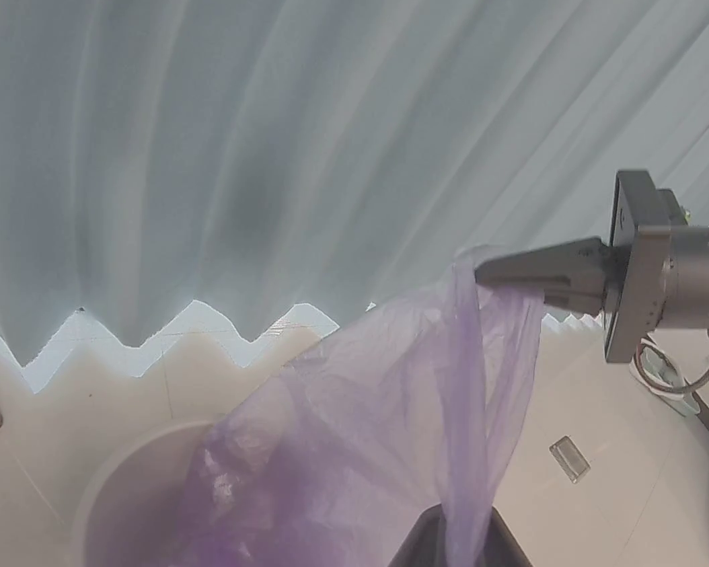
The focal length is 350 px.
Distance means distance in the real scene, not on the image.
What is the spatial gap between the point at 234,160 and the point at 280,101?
0.104 meters

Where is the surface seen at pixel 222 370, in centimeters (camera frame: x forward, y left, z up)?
(59.6, 23.2, -14.4)

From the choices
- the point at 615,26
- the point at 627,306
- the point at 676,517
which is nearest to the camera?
the point at 627,306

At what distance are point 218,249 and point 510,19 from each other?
1.816ft

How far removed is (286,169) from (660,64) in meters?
0.738

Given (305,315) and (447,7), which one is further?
(305,315)

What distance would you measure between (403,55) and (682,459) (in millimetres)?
1573

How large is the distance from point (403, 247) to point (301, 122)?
283mm

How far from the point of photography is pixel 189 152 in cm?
41.7

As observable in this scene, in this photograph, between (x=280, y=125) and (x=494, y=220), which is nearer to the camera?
(x=280, y=125)

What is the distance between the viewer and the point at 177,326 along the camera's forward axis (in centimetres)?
62.5

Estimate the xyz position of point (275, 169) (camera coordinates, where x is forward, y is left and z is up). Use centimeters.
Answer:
(47.4, 10.9, 15.2)

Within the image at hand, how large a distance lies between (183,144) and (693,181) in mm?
1396

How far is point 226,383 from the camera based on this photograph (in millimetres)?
579

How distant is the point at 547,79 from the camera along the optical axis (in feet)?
1.551

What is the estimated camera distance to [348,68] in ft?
1.270

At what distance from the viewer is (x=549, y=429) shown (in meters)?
0.755

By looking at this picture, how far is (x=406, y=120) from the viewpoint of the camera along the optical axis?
520mm

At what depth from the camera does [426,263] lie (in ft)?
2.407

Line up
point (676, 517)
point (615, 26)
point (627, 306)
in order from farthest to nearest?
point (676, 517)
point (615, 26)
point (627, 306)

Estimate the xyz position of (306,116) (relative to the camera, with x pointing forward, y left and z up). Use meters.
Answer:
(0.429, 0.066, 0.207)

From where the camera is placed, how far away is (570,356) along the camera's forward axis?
3.562 ft

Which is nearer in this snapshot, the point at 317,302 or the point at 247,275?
the point at 247,275
